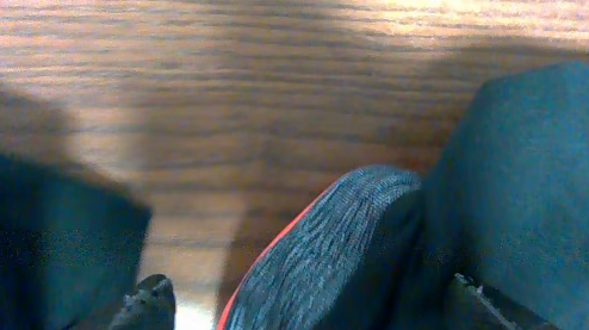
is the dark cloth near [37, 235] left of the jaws yes
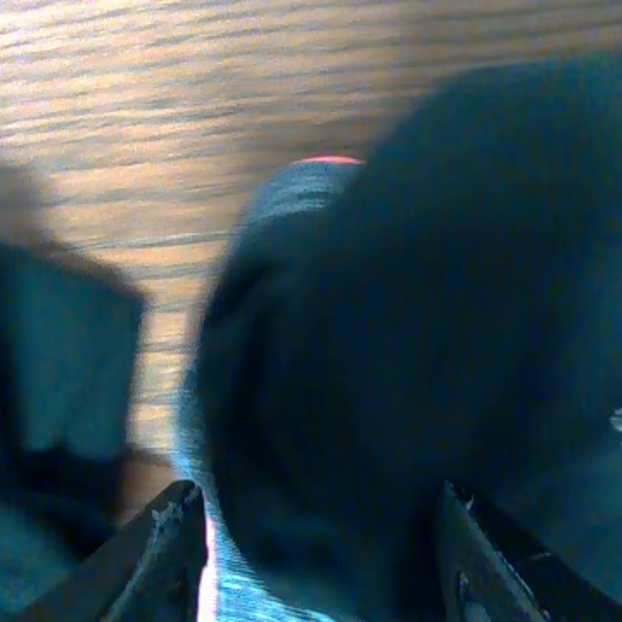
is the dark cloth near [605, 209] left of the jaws no
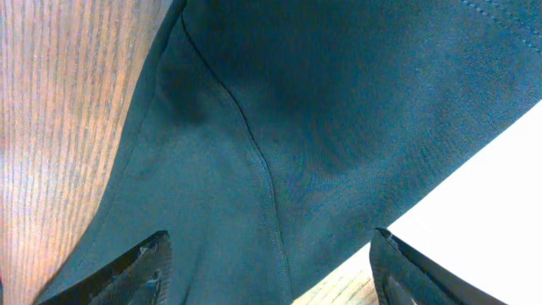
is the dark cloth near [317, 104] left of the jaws no
